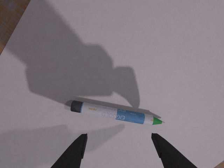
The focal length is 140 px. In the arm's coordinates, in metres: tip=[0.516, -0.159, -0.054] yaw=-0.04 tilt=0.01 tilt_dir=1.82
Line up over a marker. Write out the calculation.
Marker: pixel (114, 113)
Spot straight below the gripper: (117, 118)
Gap right in the image: about -0.006 m
Gap up in the image: about 0.016 m
Image right, in the arm's axes = (cos(yaw), sin(yaw)) = (cos(-0.04), sin(-0.04)) = (0.999, -0.040)
Image up, in the arm's axes = (-sin(yaw), cos(yaw)) = (0.040, 0.999)
Move = gap right * image right + gap up * image up = -0.006 * (0.999, -0.040) + 0.016 * (0.040, 0.999) = (-0.005, 0.016) m
Target = tip + move = (0.516, -0.159) + (-0.005, 0.016) = (0.511, -0.143) m
Distance to move = sqrt((-0.005)^2 + 0.016^2) = 0.017 m
Lined up to begin with (within 0.02 m)? 0.017 < 0.02, so yes
